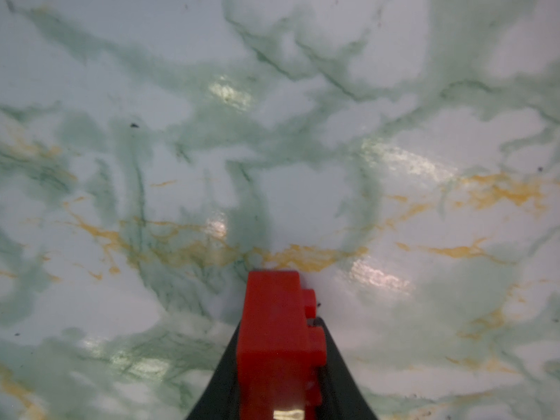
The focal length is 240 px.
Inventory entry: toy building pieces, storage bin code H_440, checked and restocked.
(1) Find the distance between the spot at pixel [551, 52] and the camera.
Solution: 0.06 metres
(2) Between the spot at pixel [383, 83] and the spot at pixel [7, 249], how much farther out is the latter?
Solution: 0.03 metres
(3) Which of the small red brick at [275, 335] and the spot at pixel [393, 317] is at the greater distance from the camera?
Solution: the spot at pixel [393, 317]
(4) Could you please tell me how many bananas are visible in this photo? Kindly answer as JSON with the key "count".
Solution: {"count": 0}
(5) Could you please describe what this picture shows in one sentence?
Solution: A red toy brick with studs on its side is between two dark gripper fingers, above a glossy white surface with green and yellow marble patterning.
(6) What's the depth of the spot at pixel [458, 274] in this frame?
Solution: 0.09 metres
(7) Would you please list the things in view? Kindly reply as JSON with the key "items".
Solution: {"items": ["red toy brick", "dark gripper fingers", "marble-patterned surface"]}
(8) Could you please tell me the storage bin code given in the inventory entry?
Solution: Bin code H_440
